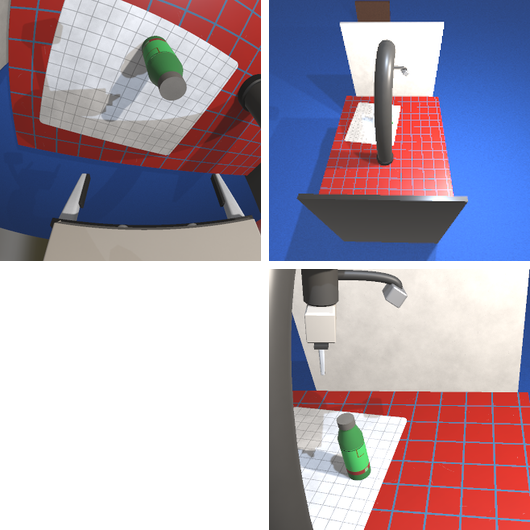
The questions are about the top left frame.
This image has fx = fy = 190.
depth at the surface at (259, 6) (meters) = 0.225
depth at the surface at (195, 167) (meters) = 0.535
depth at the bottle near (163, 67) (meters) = 0.201
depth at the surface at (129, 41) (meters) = 0.280
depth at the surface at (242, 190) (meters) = 2.254
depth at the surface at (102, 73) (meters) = 0.318
